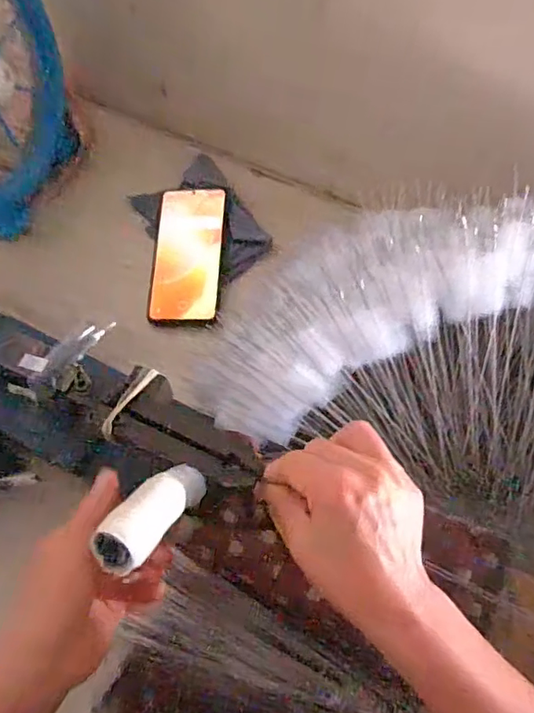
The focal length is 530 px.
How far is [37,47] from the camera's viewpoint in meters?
0.59

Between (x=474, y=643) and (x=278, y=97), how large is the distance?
652mm

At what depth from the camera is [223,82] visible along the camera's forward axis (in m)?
0.70

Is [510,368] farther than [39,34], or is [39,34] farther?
[39,34]

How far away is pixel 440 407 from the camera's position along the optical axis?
44.1 centimetres

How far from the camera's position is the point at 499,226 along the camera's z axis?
0.37 m

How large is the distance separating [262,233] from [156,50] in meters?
0.25

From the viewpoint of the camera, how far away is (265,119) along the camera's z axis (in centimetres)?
72.7

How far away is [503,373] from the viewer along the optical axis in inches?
17.11

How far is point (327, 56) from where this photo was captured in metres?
0.68

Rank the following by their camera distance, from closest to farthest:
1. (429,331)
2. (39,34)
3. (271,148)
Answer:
1. (429,331)
2. (39,34)
3. (271,148)

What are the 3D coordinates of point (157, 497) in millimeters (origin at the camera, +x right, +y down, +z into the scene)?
(-56, 72, 263)

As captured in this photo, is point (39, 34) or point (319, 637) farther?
point (39, 34)

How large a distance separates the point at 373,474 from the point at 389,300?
0.16 m

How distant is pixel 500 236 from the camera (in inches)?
14.90

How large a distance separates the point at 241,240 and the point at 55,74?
0.27 m

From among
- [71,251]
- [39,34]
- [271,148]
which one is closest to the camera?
[39,34]

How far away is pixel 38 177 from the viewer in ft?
2.09

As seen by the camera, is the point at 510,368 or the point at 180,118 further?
the point at 180,118

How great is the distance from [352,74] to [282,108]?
9.2 cm

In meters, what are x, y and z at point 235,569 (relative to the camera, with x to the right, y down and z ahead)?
(-0.027, 0.186, 0.442)

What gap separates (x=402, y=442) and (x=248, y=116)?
1.594 ft

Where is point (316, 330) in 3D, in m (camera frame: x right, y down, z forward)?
(0.038, -0.018, 0.417)
